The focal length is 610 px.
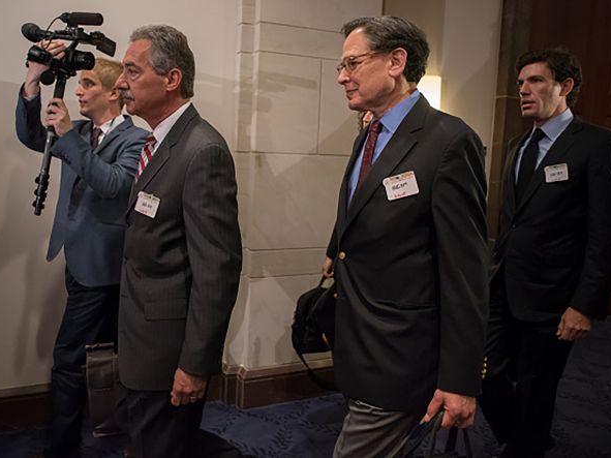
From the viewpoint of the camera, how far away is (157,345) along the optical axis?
1785 mm

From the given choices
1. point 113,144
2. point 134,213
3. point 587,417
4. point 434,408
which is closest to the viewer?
point 434,408

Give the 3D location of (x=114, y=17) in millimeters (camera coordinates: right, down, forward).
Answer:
(-896, -993, 2851)

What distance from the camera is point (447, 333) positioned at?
1.53 metres

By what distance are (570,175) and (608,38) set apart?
3.39m

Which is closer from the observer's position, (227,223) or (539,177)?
(227,223)

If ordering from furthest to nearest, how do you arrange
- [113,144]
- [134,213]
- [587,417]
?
[587,417], [113,144], [134,213]

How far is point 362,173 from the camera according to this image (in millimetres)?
1716

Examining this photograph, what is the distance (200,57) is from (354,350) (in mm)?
1936

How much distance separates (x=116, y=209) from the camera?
245 cm

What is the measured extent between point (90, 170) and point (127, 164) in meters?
0.21

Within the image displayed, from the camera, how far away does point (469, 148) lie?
154 cm

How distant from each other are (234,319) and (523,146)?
5.55 ft

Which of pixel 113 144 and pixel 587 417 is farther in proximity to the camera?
pixel 587 417

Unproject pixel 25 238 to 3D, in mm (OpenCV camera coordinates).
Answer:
(-1297, 43, 2813)

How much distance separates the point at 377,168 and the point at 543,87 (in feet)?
4.47

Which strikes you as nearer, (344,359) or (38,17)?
(344,359)

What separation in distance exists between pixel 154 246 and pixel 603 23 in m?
4.71

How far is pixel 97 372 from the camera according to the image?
2.14m

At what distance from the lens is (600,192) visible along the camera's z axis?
2.37m

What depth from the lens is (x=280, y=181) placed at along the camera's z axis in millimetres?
3174

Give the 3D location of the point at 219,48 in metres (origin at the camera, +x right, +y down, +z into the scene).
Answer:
(-0.44, -0.92, 3.10)

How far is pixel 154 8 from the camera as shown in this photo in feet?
9.60
